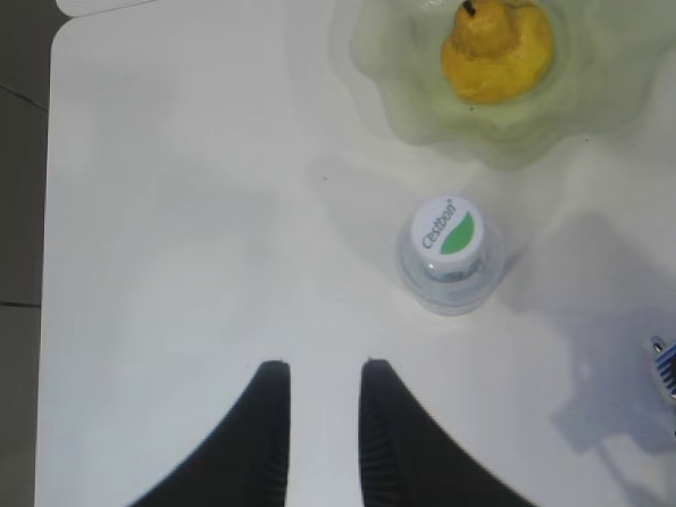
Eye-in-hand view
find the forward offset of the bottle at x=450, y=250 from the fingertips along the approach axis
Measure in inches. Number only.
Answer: 5.0
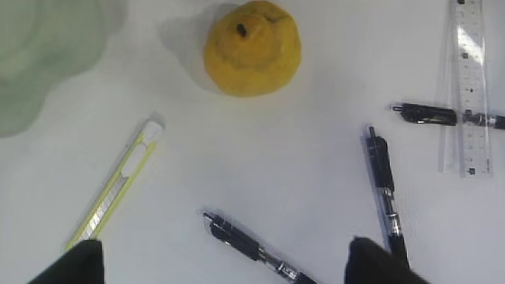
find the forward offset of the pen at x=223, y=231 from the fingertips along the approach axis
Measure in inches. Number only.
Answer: 8.1
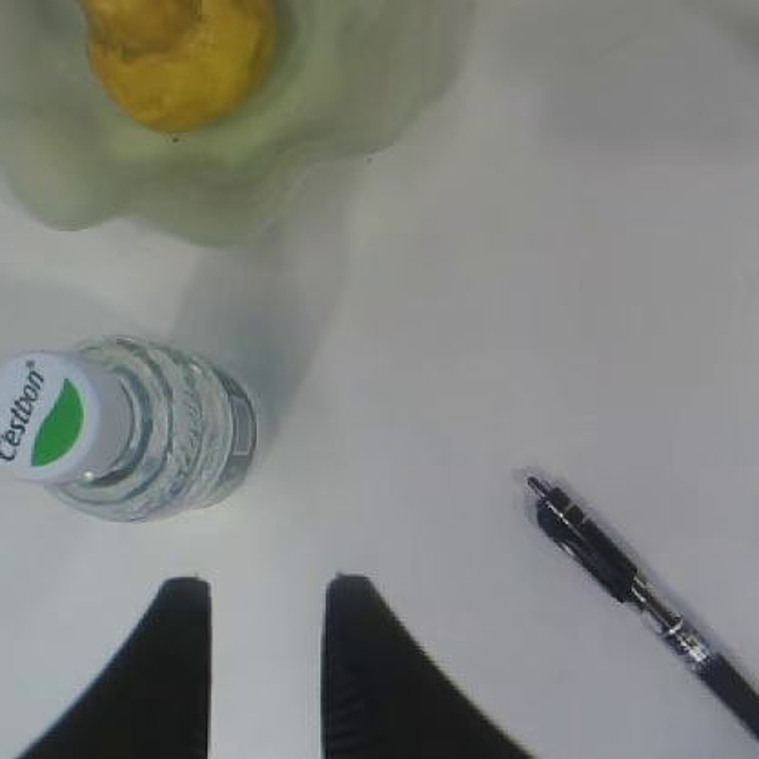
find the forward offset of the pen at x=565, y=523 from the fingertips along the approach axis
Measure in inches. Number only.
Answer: 8.2
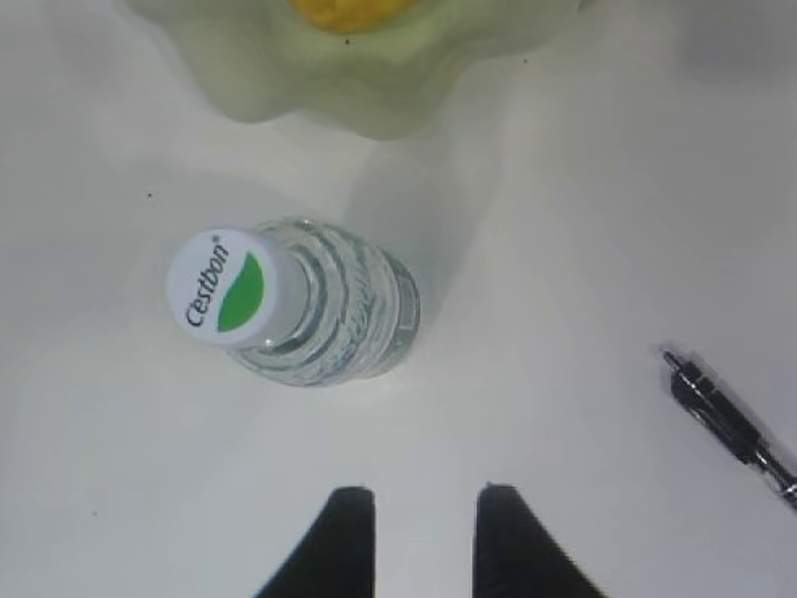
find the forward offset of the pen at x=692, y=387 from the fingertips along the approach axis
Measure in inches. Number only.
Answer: 8.5
